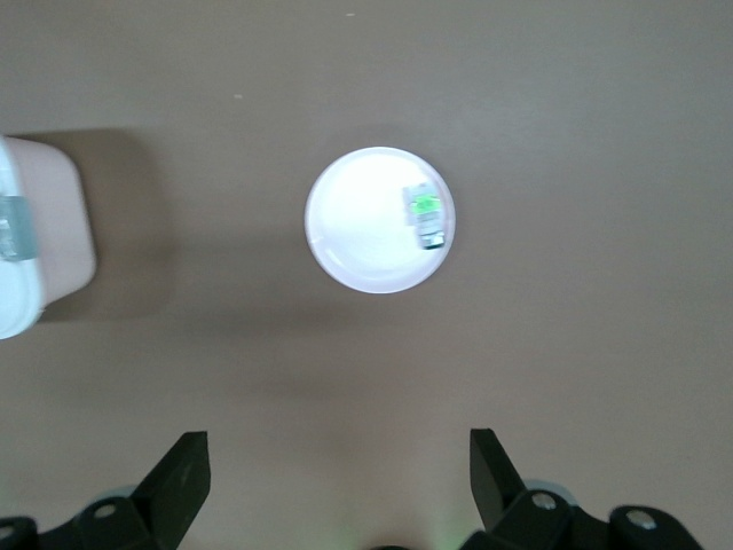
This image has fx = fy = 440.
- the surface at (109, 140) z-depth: 22.5 inches
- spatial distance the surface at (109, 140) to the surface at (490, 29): 19.6 inches
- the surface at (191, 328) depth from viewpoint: 24.6 inches
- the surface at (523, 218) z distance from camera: 22.2 inches
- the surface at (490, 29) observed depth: 20.3 inches
